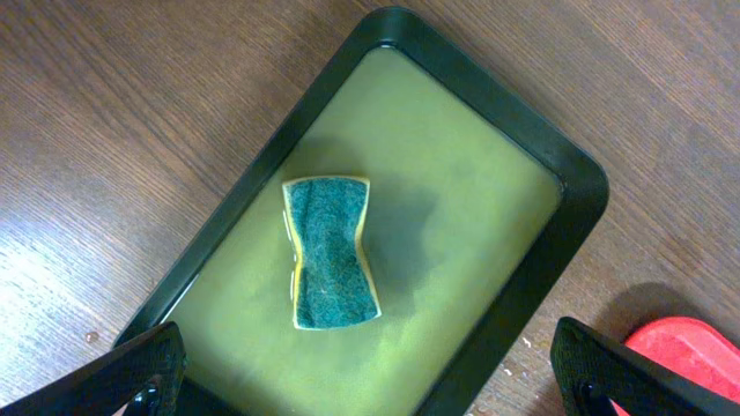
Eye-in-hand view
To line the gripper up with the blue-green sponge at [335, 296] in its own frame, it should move 20 mm left and 72 mm down.
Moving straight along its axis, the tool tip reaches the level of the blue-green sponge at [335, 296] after 106 mm.
